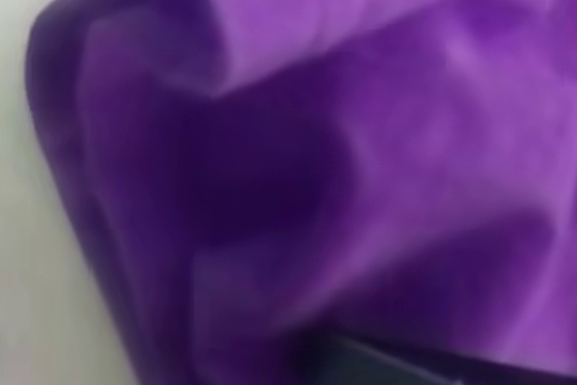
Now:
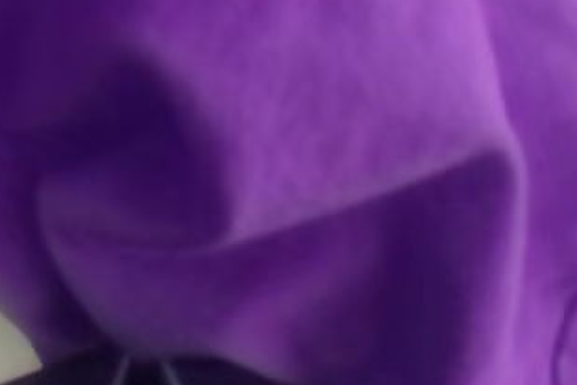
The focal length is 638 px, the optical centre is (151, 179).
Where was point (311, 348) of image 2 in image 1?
out of view
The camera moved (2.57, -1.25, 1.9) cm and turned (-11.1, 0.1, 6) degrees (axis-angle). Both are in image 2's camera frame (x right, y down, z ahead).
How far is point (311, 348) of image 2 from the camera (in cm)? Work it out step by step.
Match in image 1: out of view, so can't triangulate
Depth by eye ≈ 9.8 cm
